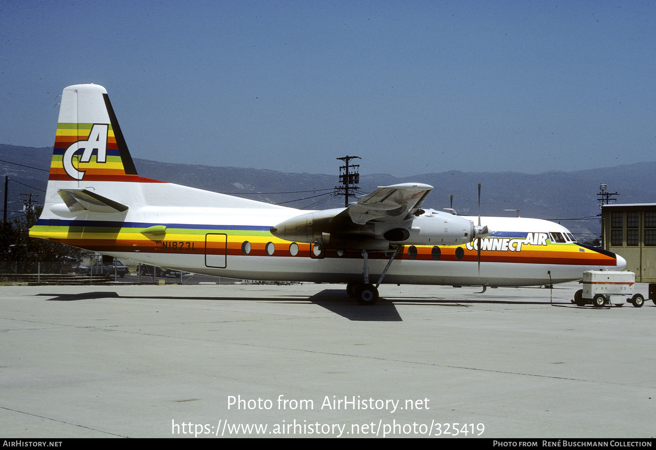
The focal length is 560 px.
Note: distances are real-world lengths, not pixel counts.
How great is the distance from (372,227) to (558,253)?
7679mm

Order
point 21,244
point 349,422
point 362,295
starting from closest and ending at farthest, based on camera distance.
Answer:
1. point 349,422
2. point 362,295
3. point 21,244

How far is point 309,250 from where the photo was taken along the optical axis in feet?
67.6

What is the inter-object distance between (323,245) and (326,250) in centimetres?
53

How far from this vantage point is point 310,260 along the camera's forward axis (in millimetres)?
20625

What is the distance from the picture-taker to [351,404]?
6020 mm

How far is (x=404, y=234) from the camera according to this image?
19.1m

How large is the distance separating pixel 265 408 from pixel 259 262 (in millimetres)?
14799

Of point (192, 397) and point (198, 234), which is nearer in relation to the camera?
point (192, 397)

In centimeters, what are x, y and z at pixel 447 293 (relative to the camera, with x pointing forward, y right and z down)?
(3017, 640, 368)

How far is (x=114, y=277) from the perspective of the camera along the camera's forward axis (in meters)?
41.7

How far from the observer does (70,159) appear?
2064 cm

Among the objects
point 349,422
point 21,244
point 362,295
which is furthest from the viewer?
point 21,244

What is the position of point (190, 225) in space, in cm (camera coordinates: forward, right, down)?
(2052, -501, 0)

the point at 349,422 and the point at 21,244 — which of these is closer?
the point at 349,422

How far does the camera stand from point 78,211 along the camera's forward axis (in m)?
20.0

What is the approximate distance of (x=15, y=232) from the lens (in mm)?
47906

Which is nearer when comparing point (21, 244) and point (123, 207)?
point (123, 207)

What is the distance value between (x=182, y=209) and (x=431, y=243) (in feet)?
30.5

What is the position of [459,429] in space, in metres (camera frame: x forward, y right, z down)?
(5.15, 1.20, 1.87)

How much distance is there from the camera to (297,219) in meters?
19.3

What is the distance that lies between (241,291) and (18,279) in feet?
49.6

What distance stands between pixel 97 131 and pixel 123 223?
3530 mm
